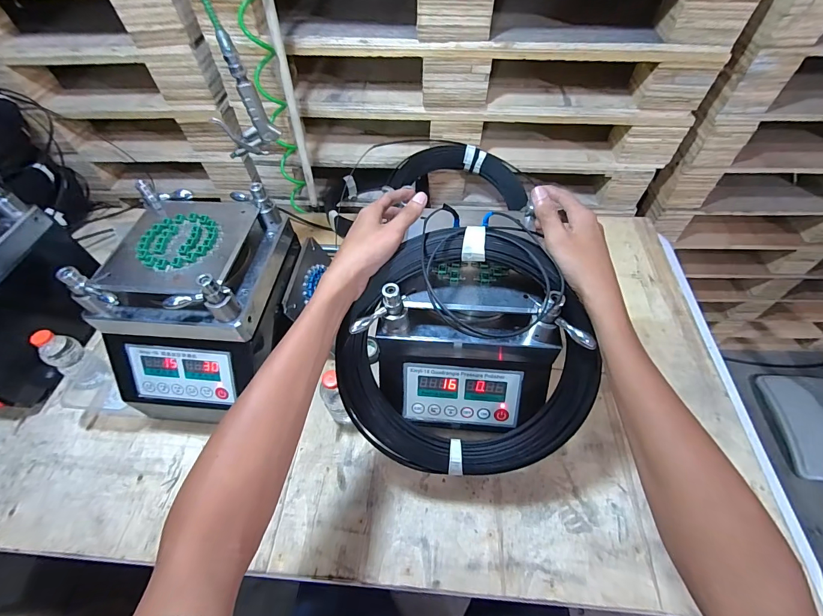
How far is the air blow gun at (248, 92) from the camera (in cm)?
56.2
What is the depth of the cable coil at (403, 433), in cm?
43.0
